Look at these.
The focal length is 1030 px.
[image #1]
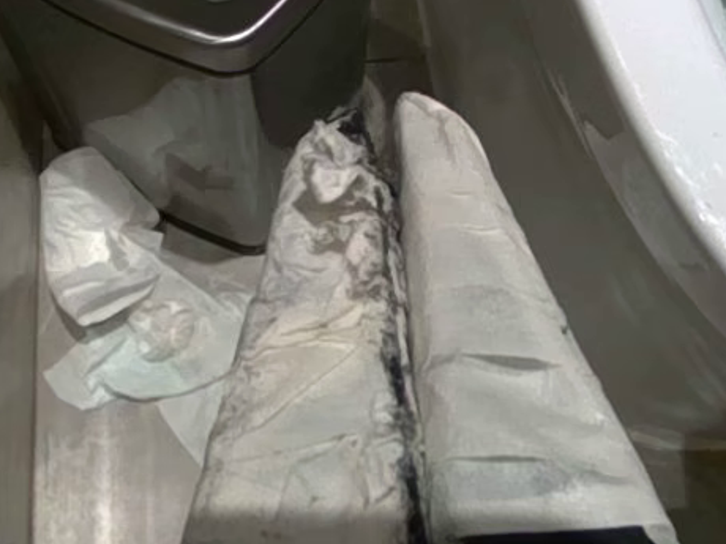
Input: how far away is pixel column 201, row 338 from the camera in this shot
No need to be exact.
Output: approximately 0.76 m
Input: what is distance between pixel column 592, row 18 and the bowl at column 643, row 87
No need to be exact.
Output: approximately 0.03 m
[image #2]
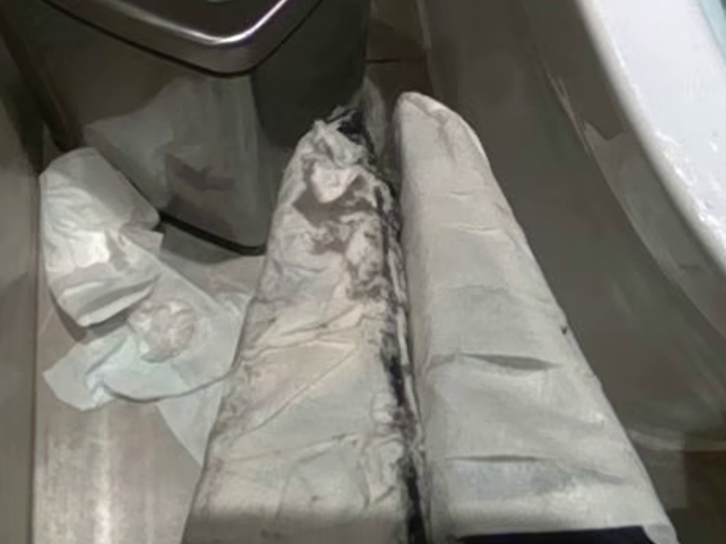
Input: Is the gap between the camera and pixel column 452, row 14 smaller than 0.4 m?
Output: no
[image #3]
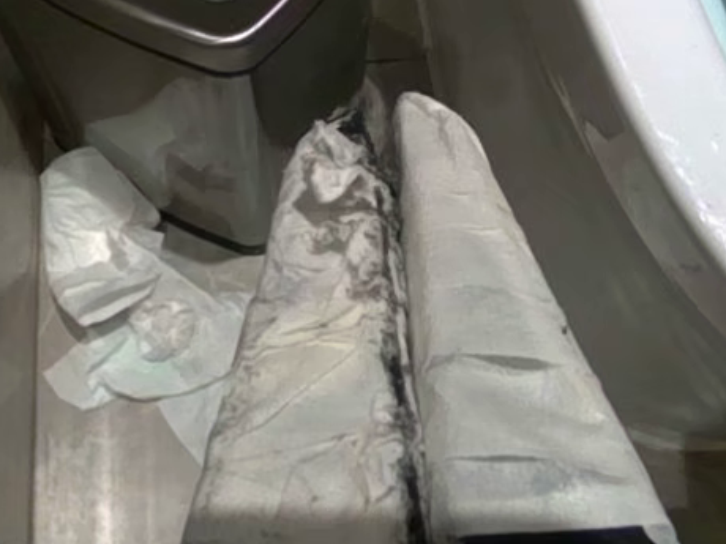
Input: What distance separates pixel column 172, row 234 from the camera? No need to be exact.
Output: approximately 0.78 m
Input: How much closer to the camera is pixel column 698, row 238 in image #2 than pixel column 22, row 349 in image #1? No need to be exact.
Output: 0.37 m
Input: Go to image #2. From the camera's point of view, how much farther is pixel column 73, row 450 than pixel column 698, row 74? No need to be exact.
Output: approximately 0.36 m
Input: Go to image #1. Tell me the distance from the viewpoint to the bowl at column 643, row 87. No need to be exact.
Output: approximately 0.38 m
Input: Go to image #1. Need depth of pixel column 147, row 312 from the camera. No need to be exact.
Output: approximately 0.75 m
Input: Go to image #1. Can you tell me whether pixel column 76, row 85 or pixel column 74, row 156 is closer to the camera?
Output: pixel column 76, row 85
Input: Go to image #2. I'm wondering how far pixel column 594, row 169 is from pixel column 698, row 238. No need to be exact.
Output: approximately 0.06 m
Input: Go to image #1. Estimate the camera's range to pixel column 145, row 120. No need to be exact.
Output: approximately 0.64 m
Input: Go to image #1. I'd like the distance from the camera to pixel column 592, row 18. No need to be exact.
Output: approximately 0.38 m
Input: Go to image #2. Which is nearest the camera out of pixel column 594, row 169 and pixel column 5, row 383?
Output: pixel column 594, row 169
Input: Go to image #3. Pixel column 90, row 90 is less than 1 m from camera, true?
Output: yes
